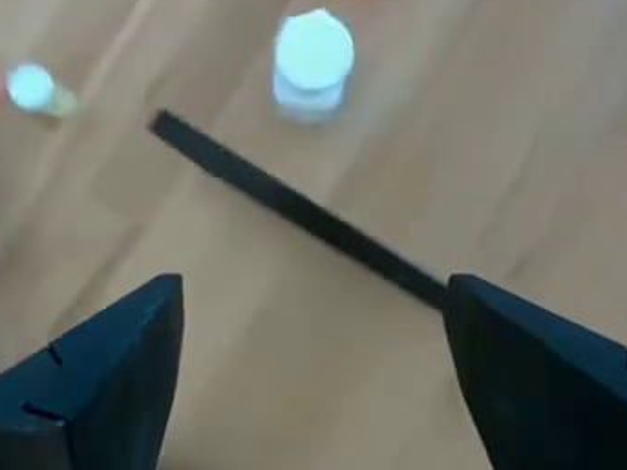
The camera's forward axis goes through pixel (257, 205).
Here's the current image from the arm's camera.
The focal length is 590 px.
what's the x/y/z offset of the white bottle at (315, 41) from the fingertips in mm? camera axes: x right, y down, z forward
(19, -102, 187)
